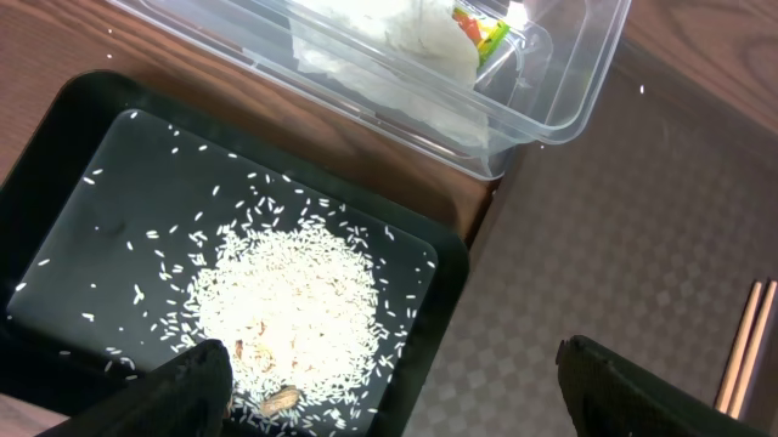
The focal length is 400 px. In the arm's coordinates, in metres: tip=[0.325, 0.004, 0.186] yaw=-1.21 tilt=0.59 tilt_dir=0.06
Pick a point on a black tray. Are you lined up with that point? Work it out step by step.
Black tray: pixel (66, 225)
Going straight down, the gripper lands at: (336, 293)
Gap right in the image ~ -0.179 m
Gap up in the image ~ 0.044 m
Image right, in the arm's axes = (cos(yaw), sin(yaw)) = (cos(-1.21), sin(-1.21)) = (0.353, -0.936)
Image up, in the arm's axes = (-sin(yaw), cos(yaw)) = (0.936, 0.353)
Move = gap right * image right + gap up * image up = -0.179 * (0.353, -0.936) + 0.044 * (0.936, 0.353) = (-0.022, 0.183) m
New position = tip + move = (0.325, 0.004) + (-0.022, 0.183) = (0.303, 0.187) m
Distance to move = sqrt((-0.022)**2 + 0.183**2) = 0.184 m
Lined up (within 0.02 m)? 0.184 >= 0.02, so no
